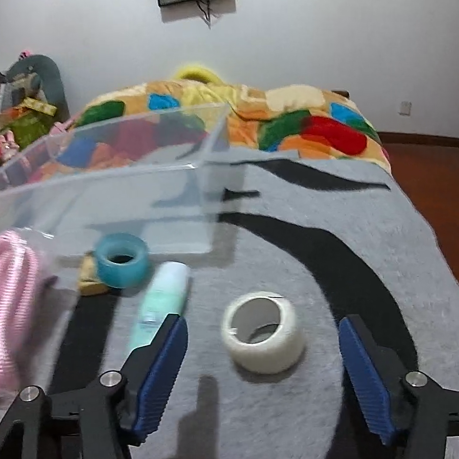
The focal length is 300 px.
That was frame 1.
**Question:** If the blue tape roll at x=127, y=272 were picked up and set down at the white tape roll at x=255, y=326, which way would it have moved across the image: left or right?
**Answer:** right

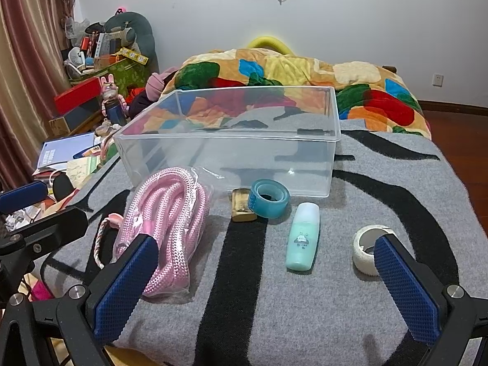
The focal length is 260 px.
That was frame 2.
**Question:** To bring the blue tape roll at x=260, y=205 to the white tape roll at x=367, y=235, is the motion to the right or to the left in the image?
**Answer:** right

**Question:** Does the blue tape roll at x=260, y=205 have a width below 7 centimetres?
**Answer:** Yes.

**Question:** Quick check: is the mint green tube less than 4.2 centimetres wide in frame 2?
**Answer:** Yes.

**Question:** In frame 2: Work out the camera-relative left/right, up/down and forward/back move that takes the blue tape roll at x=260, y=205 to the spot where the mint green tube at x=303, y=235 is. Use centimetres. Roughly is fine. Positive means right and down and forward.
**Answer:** (4, 2, -3)

